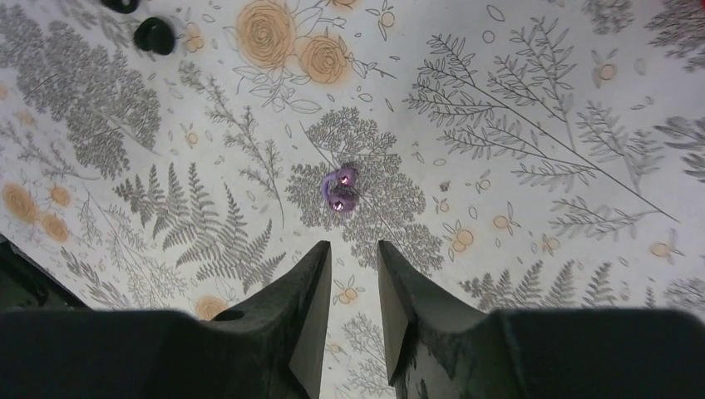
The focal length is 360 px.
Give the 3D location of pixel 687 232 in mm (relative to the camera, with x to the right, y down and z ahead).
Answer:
(185, 16, 198)

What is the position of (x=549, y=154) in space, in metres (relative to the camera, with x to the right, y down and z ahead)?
(0.109, -0.028, 0.202)

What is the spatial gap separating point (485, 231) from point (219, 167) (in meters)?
0.190

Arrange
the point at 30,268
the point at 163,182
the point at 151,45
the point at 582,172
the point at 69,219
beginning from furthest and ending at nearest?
1. the point at 30,268
2. the point at 69,219
3. the point at 163,182
4. the point at 151,45
5. the point at 582,172

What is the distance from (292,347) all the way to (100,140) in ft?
0.985

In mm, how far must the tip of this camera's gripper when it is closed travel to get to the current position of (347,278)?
125

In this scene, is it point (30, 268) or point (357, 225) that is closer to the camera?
point (357, 225)

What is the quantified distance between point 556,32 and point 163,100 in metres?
0.251

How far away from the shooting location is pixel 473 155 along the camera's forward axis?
0.214m

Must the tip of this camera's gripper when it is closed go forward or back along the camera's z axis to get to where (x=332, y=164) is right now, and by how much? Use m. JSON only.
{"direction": "forward", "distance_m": 0.090}

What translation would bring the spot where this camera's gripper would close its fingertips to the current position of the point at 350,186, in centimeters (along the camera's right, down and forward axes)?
(-0.3, -3.0, 9.2)

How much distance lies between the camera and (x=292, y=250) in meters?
0.272

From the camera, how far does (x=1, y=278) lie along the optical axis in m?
0.368

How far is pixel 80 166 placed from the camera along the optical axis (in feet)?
0.981

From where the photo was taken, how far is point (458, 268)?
0.242m

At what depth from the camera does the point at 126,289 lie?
339 mm

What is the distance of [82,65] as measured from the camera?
26.2 centimetres

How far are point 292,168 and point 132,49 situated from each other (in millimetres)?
139

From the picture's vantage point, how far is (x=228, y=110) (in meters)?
0.245

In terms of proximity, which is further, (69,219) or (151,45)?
(69,219)

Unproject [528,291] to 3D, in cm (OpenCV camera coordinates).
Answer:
(11.3, 5.8, 23.5)

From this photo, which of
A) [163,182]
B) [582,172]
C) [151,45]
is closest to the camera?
[582,172]

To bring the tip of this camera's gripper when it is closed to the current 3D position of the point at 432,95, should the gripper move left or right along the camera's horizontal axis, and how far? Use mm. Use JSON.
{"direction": "right", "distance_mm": 45}

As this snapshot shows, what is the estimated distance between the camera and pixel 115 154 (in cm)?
28.5

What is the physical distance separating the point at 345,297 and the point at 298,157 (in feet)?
0.366

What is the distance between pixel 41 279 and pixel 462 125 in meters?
0.436

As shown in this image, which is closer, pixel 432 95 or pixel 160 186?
pixel 432 95
